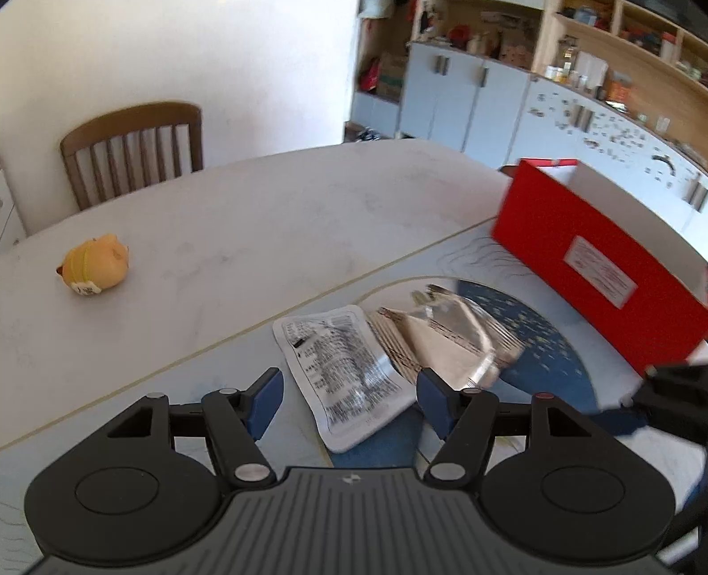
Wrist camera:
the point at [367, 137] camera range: 265.1 centimetres
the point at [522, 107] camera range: 166.9 centimetres
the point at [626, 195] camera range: 35.7 centimetres
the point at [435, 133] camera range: 229.6 centimetres
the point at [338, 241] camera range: 34.1 centimetres
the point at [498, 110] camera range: 180.7 centimetres
